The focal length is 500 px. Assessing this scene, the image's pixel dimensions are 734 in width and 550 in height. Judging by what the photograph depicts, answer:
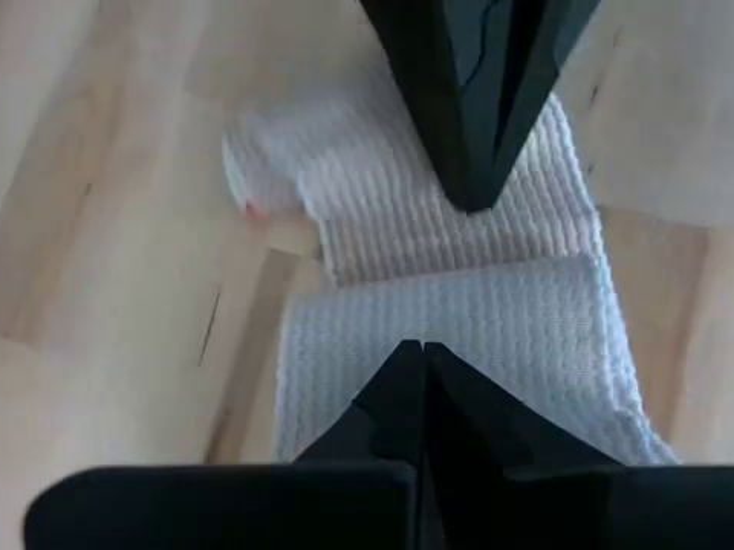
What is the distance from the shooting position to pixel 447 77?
95 mm

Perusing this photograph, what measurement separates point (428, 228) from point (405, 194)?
1.1 cm

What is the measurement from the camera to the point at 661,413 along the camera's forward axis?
12.2 centimetres

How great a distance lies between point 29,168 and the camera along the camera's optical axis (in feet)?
0.521

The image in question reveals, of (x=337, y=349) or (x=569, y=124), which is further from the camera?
(x=569, y=124)

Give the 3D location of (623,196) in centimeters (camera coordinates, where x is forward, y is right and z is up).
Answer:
(13.2, 7.0, 2.1)

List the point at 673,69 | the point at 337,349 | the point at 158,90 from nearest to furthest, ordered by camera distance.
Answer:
the point at 337,349 < the point at 673,69 < the point at 158,90

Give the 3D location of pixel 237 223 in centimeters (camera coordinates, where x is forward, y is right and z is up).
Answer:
(14.6, -3.8, 1.5)

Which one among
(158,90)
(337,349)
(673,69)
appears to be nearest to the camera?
(337,349)

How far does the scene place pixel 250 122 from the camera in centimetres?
15.1

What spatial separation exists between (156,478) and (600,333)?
97 mm

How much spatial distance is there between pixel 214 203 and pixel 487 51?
90mm

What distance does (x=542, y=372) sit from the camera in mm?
105

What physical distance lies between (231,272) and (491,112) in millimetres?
84

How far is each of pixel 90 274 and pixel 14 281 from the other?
0.025 metres

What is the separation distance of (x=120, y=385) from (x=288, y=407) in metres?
0.059

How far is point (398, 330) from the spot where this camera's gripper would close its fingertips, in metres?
0.010

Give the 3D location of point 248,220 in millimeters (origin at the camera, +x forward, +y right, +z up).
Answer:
(146, -35, 16)

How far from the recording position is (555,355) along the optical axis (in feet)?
0.349

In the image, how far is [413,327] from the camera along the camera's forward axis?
4.52 inches

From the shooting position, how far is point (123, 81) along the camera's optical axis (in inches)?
6.30

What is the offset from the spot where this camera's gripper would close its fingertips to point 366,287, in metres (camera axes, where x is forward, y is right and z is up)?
(0.013, -0.013, 0.016)

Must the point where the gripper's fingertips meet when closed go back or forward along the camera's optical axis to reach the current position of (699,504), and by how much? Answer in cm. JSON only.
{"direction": "back", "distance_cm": 7.4}

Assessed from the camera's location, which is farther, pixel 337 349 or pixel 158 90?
pixel 158 90

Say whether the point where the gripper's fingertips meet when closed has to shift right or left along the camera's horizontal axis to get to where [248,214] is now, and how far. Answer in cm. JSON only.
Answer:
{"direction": "left", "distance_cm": 4.8}

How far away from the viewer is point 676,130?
134 mm

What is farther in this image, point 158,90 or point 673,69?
point 158,90
